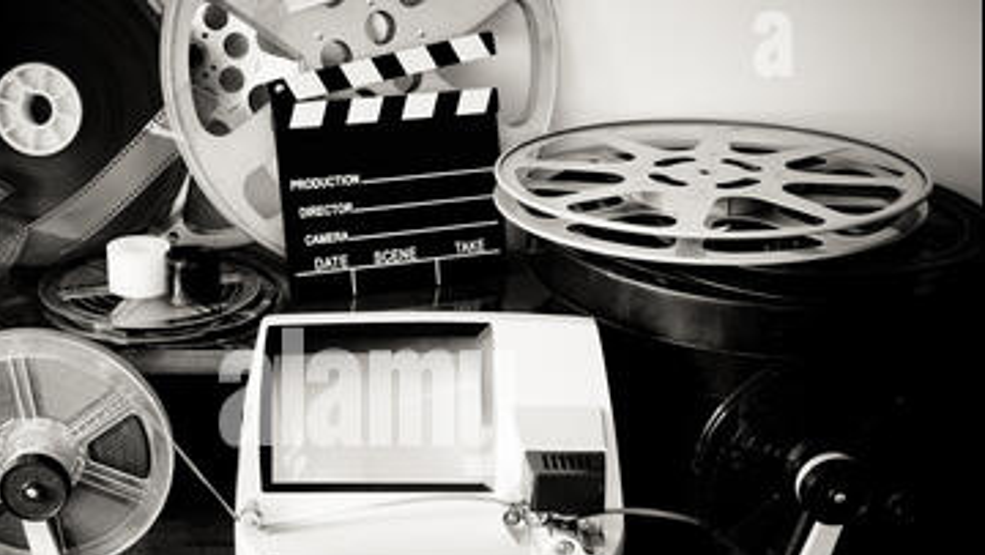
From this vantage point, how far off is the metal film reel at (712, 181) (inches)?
about 40.1 in
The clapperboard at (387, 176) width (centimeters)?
about 14.2 cm
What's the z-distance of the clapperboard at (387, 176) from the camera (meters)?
about 1.075 m
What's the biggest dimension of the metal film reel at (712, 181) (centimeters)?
about 23.1 cm
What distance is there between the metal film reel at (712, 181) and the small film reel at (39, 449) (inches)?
about 14.9 in
